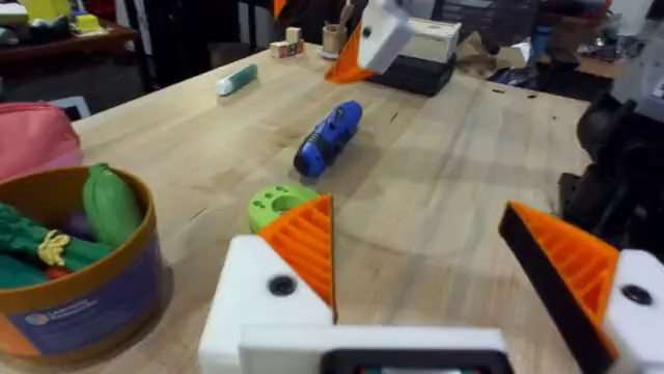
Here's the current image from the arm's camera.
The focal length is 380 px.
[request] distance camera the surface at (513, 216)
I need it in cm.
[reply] 18.1 cm
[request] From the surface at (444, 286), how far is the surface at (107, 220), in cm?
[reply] 30.4 cm
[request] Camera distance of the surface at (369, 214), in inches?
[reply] 17.9 in
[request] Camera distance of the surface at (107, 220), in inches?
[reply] 11.4 in
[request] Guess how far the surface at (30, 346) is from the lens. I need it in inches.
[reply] 9.8 in
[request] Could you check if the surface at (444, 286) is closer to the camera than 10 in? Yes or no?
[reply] No
